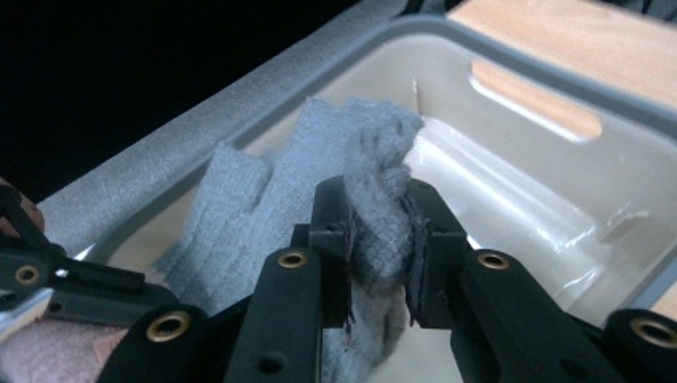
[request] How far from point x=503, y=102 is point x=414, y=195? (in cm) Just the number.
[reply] 16.7
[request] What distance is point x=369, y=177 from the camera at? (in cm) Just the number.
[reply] 9.9
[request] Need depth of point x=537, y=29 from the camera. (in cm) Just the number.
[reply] 32.9
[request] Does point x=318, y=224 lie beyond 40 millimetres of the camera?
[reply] Yes
